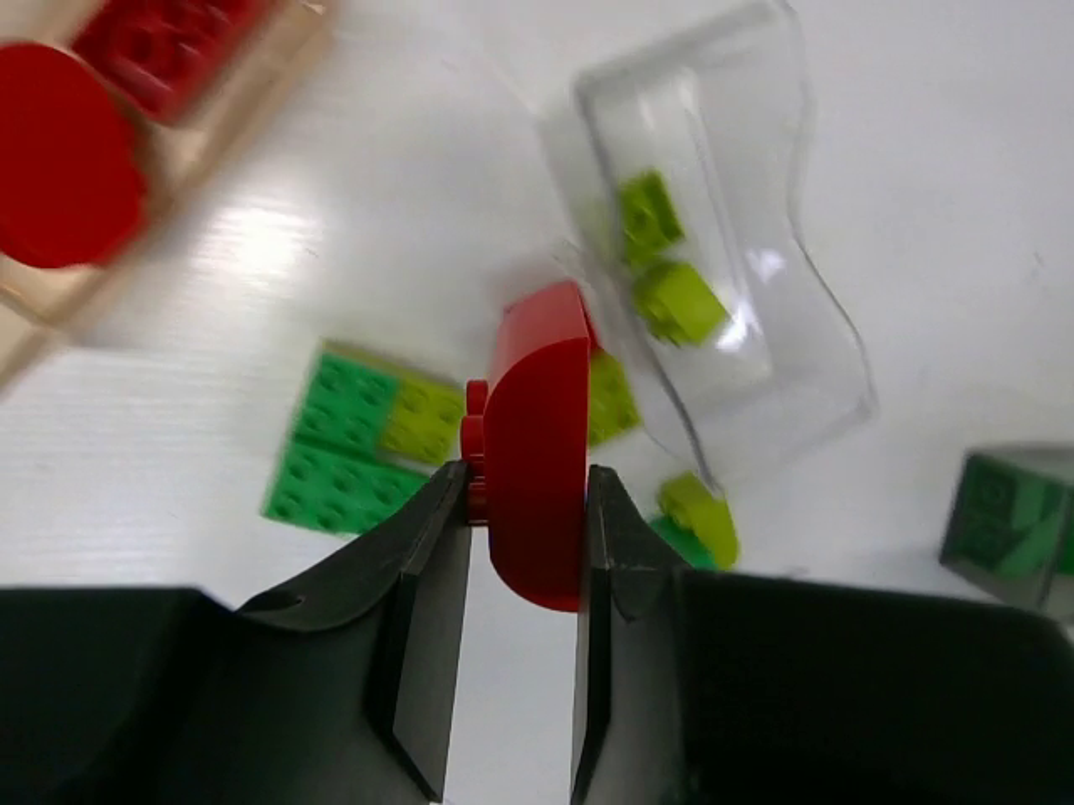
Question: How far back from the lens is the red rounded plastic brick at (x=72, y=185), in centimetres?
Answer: Its depth is about 19.7 centimetres.

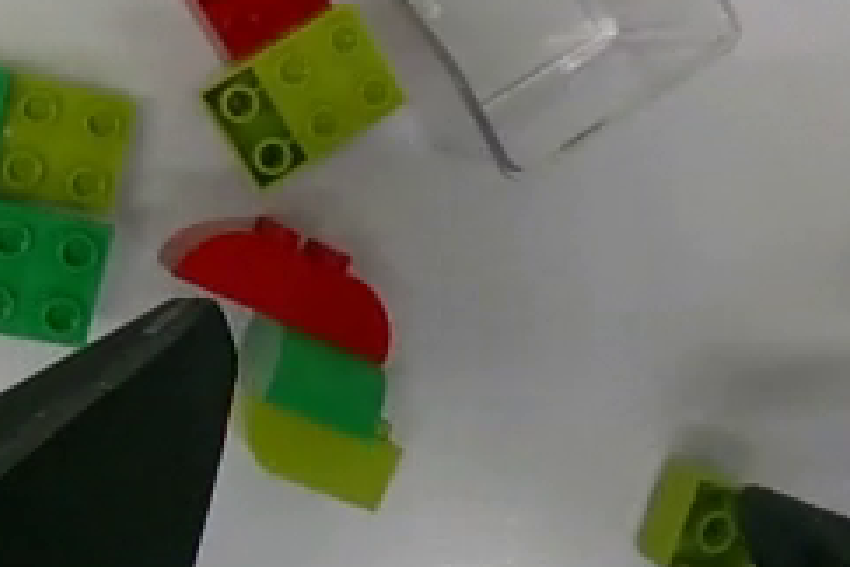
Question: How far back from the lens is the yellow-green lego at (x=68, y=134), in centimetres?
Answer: Its depth is about 35.2 centimetres.

